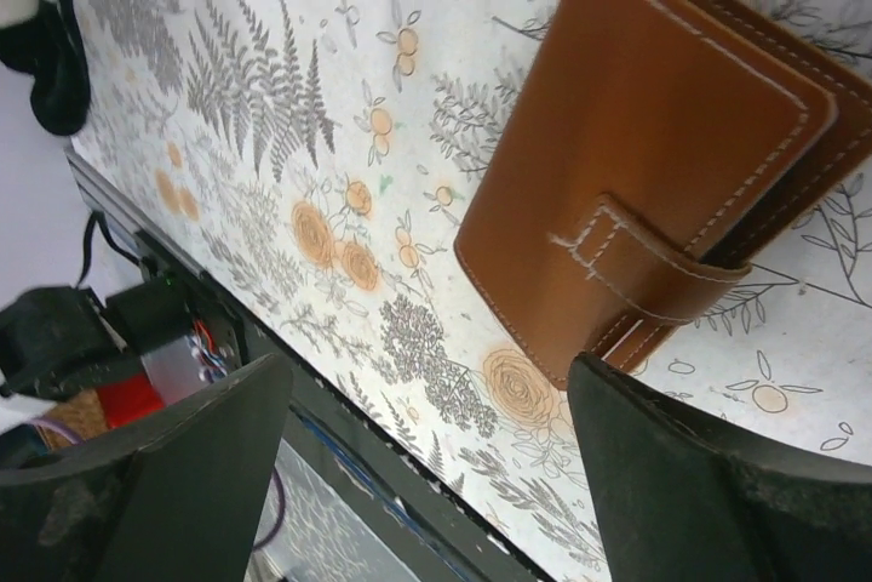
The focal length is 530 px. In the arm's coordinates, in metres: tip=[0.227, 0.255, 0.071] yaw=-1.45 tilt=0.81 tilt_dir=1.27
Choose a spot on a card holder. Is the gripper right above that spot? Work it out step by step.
Card holder: pixel (690, 126)
Going straight down, the gripper lands at: (508, 307)
Gap right in the picture: about 0.043 m
Gap up in the picture: about 0.067 m
Picture right, in the arm's axes = (cos(yaw), sin(yaw)) = (cos(-1.45), sin(-1.45)) = (0.121, -0.993)
Picture up, in the arm's axes = (-sin(yaw), cos(yaw)) = (0.993, 0.121)
Move = gap right * picture right + gap up * picture up = 0.043 * (0.121, -0.993) + 0.067 * (0.993, 0.121) = (0.072, -0.035) m
Target = tip + move = (0.227, 0.255) + (0.072, -0.035) = (0.299, 0.220) m
Distance to move = sqrt(0.072^2 + (-0.035)^2) = 0.080 m
Lined up (within 0.02 m)? 0.080 >= 0.02, so no
